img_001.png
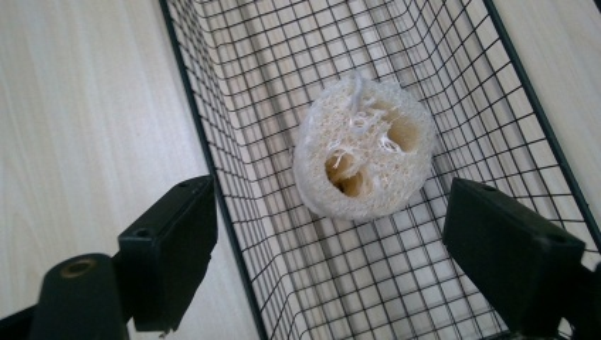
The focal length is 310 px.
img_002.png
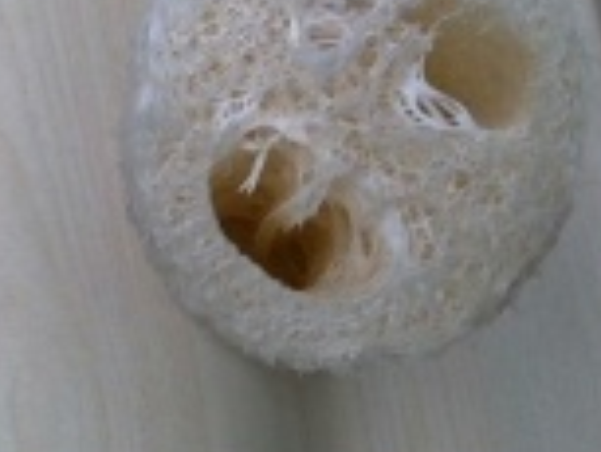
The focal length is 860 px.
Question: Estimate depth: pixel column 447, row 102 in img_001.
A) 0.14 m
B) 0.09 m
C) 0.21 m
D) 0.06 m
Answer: C

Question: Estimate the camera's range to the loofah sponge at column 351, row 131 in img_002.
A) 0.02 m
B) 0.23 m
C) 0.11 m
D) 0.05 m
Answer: C

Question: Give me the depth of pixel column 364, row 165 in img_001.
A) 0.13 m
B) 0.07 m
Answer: A

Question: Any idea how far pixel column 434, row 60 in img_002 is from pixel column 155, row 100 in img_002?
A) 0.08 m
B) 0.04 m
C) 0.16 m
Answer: B

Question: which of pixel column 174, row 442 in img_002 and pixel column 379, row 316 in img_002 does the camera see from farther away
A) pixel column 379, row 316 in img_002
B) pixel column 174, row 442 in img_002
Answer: B

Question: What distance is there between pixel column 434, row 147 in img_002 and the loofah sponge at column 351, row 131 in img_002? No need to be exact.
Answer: 0.01 m.

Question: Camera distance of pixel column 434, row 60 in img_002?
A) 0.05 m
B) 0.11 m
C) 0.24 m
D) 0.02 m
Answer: B

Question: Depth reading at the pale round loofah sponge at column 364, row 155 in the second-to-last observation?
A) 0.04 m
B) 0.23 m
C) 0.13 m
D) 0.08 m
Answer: C

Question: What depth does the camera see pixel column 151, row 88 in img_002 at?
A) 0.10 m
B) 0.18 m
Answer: A

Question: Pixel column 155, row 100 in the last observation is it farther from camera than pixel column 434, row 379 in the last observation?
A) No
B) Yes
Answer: A

